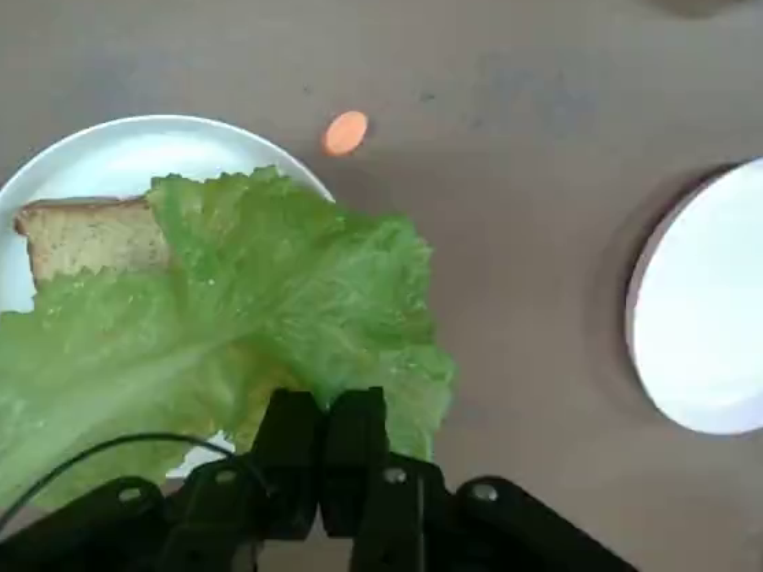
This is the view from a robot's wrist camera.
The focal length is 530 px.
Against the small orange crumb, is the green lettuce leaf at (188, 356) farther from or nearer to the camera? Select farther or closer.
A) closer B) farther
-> A)
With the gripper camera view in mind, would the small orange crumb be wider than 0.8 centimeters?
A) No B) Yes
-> B)
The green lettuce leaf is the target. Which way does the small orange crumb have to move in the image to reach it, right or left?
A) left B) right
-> A)
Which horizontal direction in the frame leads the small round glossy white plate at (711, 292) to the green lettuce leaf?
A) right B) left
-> B)
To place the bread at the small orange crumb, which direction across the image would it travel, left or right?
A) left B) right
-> B)
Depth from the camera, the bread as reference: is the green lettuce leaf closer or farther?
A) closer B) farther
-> A)
